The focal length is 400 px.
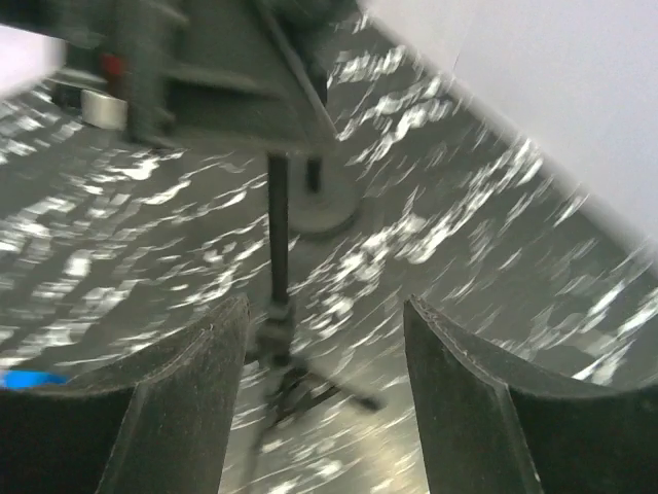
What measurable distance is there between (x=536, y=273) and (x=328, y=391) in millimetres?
257

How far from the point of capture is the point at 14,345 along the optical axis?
41.2 centimetres

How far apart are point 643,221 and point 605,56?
18.3 centimetres

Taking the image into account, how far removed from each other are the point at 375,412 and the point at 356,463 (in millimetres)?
48

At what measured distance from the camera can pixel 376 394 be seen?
38.6 centimetres

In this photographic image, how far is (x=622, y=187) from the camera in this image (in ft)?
1.439

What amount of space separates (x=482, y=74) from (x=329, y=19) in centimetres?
44.8

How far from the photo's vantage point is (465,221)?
1.532 feet

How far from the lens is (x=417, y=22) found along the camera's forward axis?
0.560 m

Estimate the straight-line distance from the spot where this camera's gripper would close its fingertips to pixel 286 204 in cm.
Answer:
7.7

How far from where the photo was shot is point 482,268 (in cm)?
44.1

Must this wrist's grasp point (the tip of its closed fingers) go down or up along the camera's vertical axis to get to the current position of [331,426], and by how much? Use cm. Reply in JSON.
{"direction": "down", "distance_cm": 14.3}

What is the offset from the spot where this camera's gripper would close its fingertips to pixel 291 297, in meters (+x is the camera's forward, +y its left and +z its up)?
(0.280, 0.039, -0.030)

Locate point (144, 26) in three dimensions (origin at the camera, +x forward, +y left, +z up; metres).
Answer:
(0.106, 0.049, 0.060)

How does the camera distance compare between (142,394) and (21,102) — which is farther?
(21,102)

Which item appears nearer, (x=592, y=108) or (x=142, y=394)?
(x=142, y=394)

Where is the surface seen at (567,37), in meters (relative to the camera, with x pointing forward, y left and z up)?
(0.407, -0.243, 0.218)

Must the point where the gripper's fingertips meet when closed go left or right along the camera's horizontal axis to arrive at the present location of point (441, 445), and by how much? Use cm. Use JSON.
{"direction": "right", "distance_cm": 2.9}

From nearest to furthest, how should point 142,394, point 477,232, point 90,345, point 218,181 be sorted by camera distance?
1. point 142,394
2. point 90,345
3. point 477,232
4. point 218,181

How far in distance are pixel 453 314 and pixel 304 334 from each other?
15.6 cm

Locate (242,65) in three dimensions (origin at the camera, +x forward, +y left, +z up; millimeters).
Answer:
(136, 30, 63)

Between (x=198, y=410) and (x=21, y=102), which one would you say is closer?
(x=198, y=410)

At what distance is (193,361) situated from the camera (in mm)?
88

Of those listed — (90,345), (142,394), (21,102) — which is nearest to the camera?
(142,394)

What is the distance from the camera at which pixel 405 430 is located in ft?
1.219

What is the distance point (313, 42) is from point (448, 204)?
1.168ft

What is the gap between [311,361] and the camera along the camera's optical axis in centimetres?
40.1
